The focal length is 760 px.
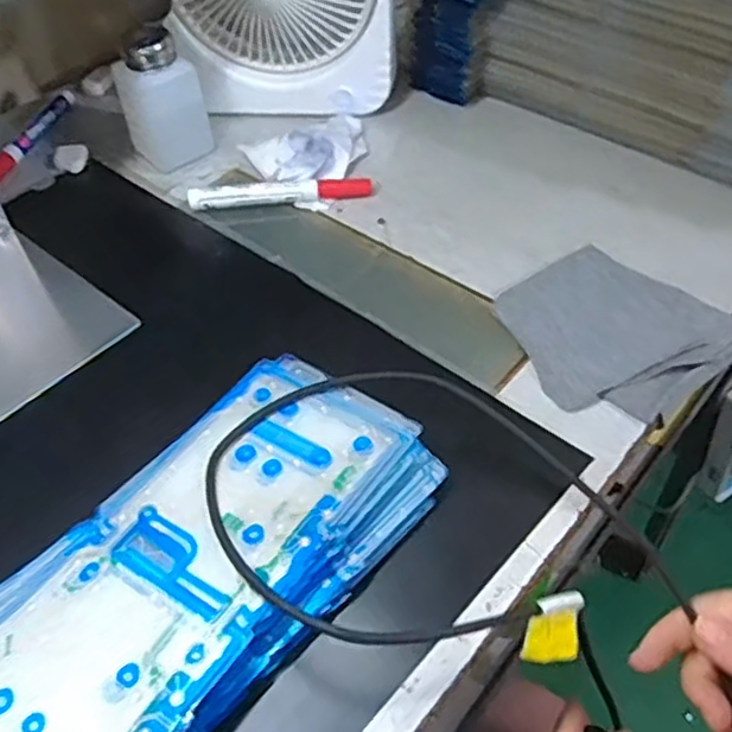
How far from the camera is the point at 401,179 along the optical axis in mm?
609

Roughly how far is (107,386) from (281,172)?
224mm

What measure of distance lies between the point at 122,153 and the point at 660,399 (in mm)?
488

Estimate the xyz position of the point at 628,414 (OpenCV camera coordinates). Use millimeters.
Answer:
(150, 28, 434)

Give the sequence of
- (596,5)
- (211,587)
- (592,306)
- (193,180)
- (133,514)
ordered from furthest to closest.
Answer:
(193,180), (596,5), (592,306), (133,514), (211,587)

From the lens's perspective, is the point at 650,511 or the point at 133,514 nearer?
the point at 133,514

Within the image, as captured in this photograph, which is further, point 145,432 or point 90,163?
point 90,163

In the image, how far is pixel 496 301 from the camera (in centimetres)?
49.4

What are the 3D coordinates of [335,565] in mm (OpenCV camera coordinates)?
(-15, 95, 363)

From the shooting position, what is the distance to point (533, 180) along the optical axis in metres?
0.60

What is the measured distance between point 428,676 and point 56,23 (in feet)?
2.36

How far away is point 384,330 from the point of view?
493 mm

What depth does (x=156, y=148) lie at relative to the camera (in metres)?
0.62

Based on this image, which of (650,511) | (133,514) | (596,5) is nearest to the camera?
(133,514)

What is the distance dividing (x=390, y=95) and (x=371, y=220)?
151mm

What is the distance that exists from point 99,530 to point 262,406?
10.6cm

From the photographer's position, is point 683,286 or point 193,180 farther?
point 193,180

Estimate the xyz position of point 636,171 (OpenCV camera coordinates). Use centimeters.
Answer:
(21.3, -15.3, 59.5)

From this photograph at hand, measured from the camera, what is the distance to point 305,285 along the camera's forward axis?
1.725 feet

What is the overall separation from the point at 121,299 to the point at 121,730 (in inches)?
11.64

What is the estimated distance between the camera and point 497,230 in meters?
0.56

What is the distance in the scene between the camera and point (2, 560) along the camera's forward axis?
0.42 meters

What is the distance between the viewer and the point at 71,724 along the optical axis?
31.6 centimetres
